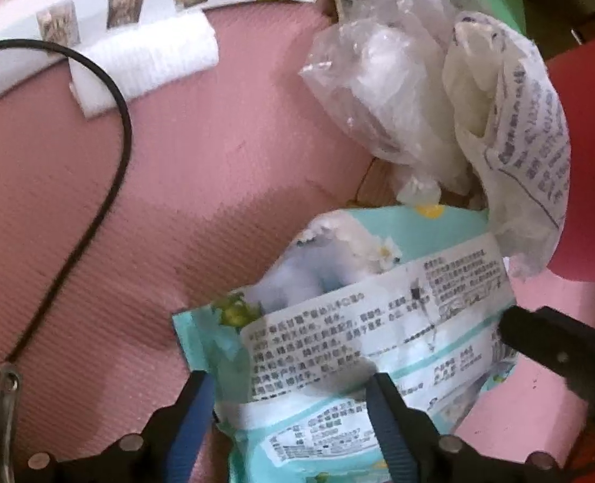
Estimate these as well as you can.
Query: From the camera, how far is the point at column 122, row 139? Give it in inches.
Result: 5.9 inches
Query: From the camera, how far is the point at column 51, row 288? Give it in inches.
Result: 5.1 inches
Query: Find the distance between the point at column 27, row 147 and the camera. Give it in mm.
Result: 129 millimeters
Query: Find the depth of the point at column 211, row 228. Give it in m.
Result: 0.161 meters
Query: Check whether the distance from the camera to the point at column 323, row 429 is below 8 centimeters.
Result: no
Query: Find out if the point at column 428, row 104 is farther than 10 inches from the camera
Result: no
